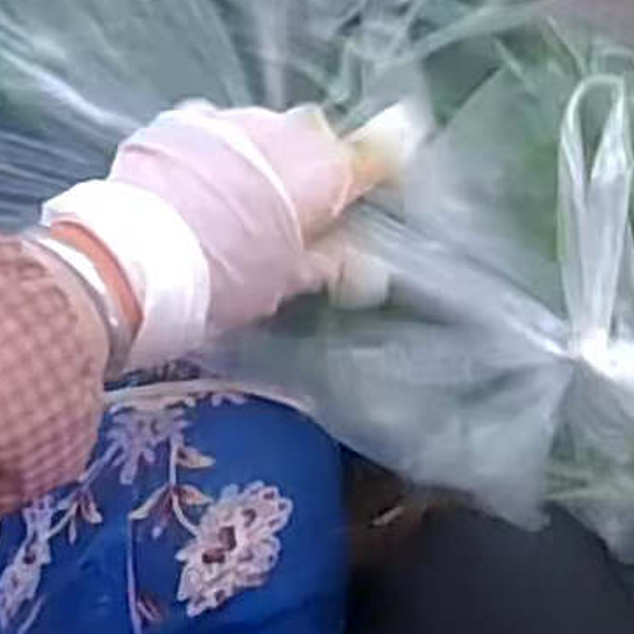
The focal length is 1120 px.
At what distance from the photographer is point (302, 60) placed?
18.99 inches

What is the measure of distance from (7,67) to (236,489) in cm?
18.6

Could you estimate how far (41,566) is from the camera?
42.5 cm

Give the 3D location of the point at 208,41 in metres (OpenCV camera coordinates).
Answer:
(-0.047, -0.117, 0.480)

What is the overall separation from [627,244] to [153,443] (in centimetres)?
18.8

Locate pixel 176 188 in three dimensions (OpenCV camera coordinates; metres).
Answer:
(-0.048, -0.044, 0.382)

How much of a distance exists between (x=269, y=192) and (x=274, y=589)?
0.154m

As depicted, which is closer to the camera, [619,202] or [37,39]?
[619,202]

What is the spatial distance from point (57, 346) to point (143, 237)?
2.34 inches

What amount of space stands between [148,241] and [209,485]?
0.107 meters

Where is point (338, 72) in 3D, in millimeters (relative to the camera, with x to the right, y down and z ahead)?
(8, -103, 481)

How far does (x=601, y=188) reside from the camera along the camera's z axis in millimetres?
393

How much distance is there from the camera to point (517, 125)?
45.7 centimetres

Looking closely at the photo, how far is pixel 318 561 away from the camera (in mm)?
441

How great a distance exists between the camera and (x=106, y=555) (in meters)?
0.409

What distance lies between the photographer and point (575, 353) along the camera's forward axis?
39.7cm

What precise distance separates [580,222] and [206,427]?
0.157m

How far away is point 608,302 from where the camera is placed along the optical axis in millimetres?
400

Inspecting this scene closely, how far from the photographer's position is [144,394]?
0.445m
